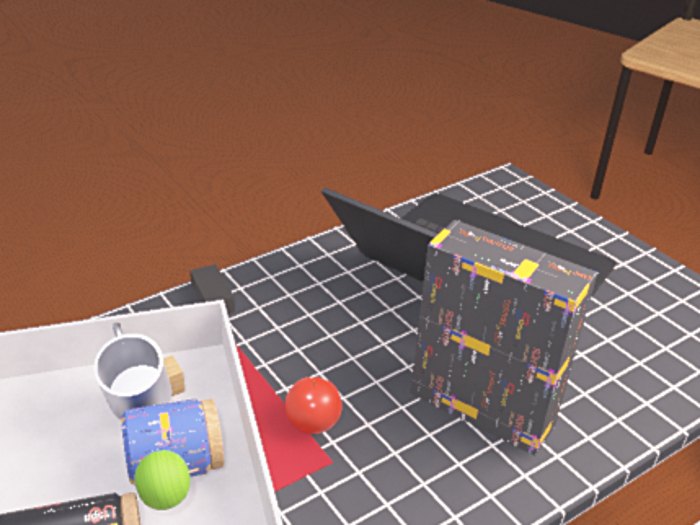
<question>Compute the depth of the mug at 131,372 in camera coordinates. Use metres. Digits only.</question>
<answer>0.989</answer>
<question>Depth estimate for the spot at pixel 627,463, please. Use metres. Digits only.</question>
<answer>0.976</answer>
<question>Estimate depth: the jar at 173,434. Use metres. Digits only.</question>
<answer>0.870</answer>
